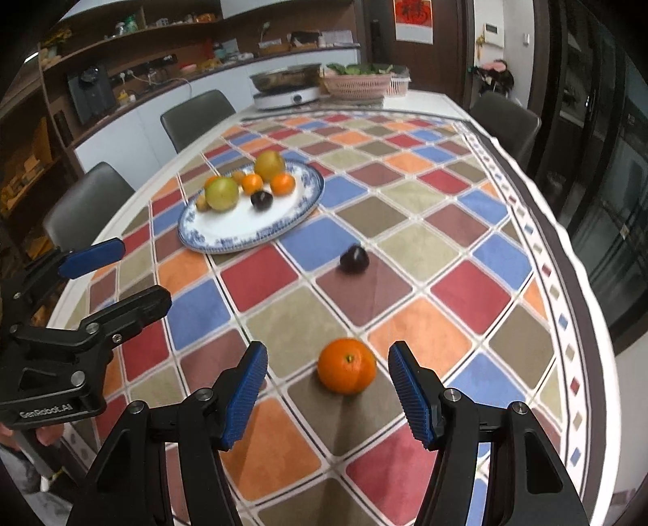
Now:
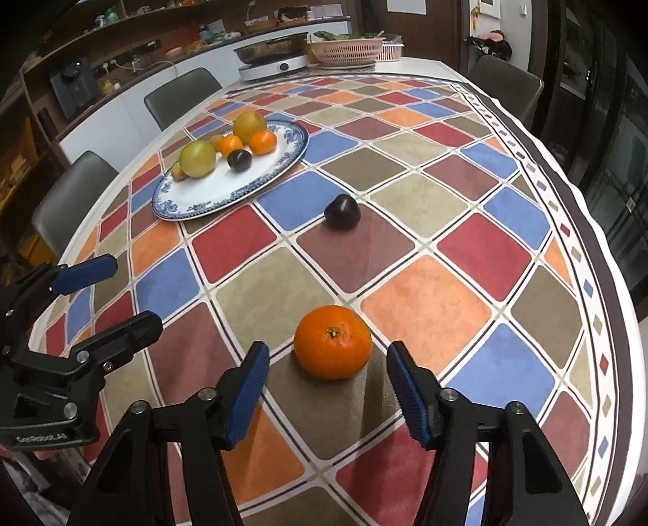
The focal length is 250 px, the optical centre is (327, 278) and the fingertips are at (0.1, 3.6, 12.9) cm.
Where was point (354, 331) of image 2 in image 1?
[363, 356]
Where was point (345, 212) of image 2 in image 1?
[357, 260]
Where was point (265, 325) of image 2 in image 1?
[290, 351]
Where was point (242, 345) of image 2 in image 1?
[270, 366]
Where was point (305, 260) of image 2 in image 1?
[323, 298]
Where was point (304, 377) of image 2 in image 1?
[322, 391]
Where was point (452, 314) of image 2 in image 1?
[440, 345]
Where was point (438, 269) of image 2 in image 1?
[430, 308]
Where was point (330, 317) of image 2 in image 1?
[345, 346]
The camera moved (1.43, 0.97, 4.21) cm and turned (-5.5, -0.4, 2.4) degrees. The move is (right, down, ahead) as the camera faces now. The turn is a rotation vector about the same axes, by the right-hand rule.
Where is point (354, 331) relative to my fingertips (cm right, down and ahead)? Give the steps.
Same point in image 1: (363, 356)
Lens distortion: too large to triangulate
Estimated depth ≈ 11.9 cm
Right of the camera = (x − centre x) × depth ÷ focal length = (354 − 327) × 11.9 ÷ 250 = 1.3 cm
Down from the camera = (y − centre y) × depth ÷ focal length = (331 − 278) × 11.9 ÷ 250 = 2.5 cm
From the fingertips = (right, down, depth) − fingertips = (1.3, 2.5, 11.9) − (0.1, 3.6, 12.9) = (1.2, -1.1, -1.0) cm
Between the fingers? maybe
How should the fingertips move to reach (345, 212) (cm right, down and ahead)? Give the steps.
Same point in image 1: (357, 260)
Lens distortion: too large to triangulate
Estimated depth ≈ 17.9 cm
Right of the camera ≈ 1.3 cm
Down from the camera ≈ -4.9 cm
From the fingertips = (right, down, depth) − fingertips = (1.3, -4.9, 17.9) − (0.1, 3.6, 12.9) = (1.2, -8.5, 5.0) cm
Between the fingers? no
